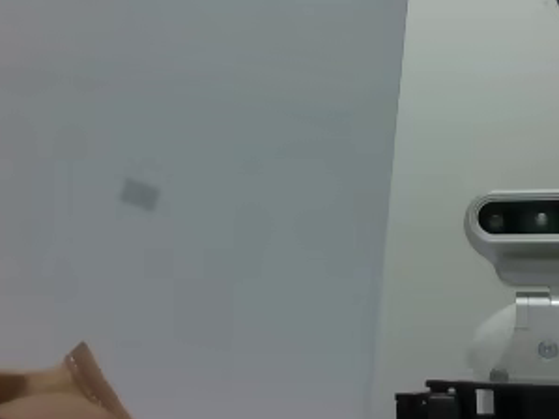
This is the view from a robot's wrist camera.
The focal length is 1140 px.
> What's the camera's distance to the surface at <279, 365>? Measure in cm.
In camera coordinates, the surface at <279, 365> has a depth of 90.2 cm.
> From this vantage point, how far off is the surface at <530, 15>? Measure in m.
The surface at <530, 15> sits 1.946 m from the camera.
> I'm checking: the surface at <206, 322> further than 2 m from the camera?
No.
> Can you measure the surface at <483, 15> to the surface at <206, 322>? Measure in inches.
The Euclidean distance from the surface at <483, 15> to the surface at <206, 322> measures 47.1 in.
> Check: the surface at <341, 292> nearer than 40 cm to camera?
No.
